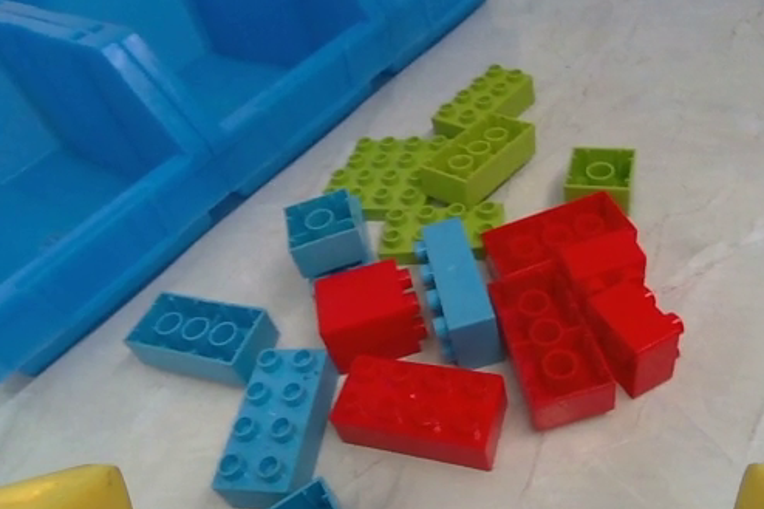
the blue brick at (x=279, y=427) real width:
3.5 cm
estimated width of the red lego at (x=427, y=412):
3.4 cm
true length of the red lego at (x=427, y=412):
6.5 cm
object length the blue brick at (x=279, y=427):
6.6 cm
